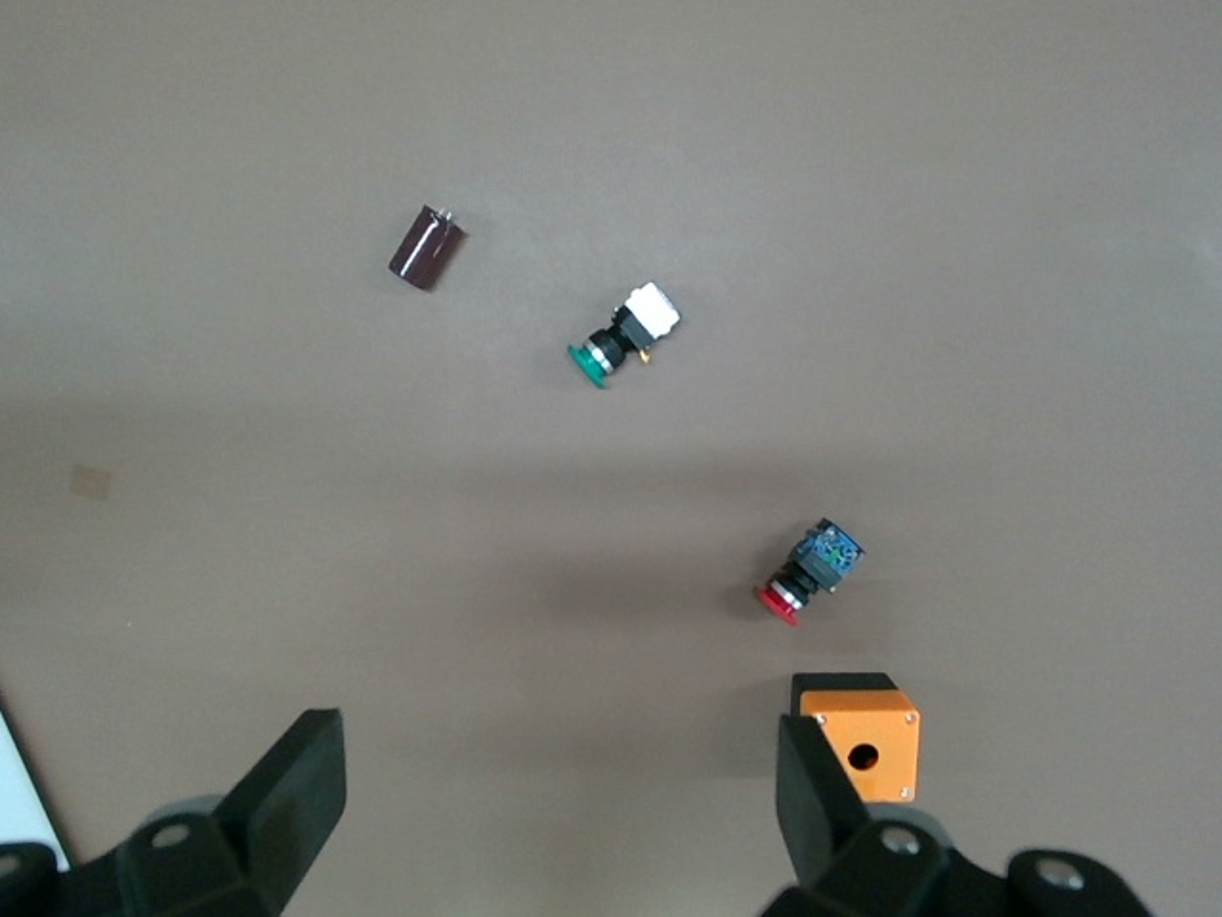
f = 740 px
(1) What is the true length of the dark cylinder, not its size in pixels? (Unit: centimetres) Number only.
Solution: 5.5
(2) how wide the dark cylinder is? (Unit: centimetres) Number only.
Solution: 3.3
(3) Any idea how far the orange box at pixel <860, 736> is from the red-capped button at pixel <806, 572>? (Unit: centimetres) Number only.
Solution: 12.0
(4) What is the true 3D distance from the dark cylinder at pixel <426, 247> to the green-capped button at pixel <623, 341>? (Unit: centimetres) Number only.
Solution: 15.0
